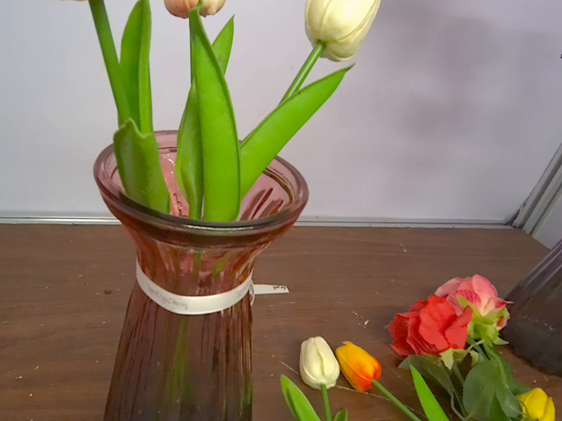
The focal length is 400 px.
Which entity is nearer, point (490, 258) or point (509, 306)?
point (509, 306)

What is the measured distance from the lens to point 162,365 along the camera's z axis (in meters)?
0.201

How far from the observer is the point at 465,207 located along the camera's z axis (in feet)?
2.478

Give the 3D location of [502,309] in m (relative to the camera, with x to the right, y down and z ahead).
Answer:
(0.239, 0.102, 0.466)

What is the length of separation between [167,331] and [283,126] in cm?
11.1

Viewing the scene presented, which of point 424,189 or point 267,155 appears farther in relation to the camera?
point 424,189

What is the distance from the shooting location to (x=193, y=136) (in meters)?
0.198

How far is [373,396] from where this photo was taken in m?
0.385

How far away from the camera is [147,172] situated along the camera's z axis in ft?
0.498

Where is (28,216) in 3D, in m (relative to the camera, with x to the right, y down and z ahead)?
(-0.331, 0.008, 0.489)

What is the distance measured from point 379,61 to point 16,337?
522mm

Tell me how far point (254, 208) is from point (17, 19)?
1.248 feet

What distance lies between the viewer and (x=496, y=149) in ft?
2.325

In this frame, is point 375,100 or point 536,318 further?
point 375,100

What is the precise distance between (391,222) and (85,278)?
0.497 m

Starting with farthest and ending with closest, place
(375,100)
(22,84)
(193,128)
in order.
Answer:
(375,100) → (22,84) → (193,128)

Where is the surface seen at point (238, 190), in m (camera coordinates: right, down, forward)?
(-0.022, -0.008, 0.199)

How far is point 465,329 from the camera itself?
1.344ft

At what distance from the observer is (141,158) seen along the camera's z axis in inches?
5.78

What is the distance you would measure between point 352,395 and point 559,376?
0.256 m

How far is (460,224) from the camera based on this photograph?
755 mm

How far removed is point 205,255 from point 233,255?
0.012m

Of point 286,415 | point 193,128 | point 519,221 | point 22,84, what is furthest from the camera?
point 519,221
